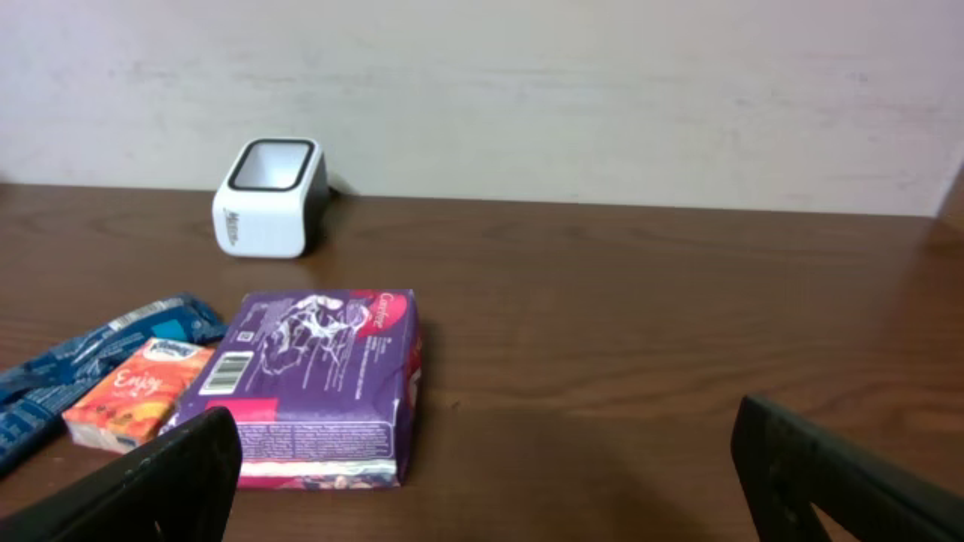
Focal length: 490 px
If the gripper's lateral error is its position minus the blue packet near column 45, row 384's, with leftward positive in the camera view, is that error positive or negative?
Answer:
Negative
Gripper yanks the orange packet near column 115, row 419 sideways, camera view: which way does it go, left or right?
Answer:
Right
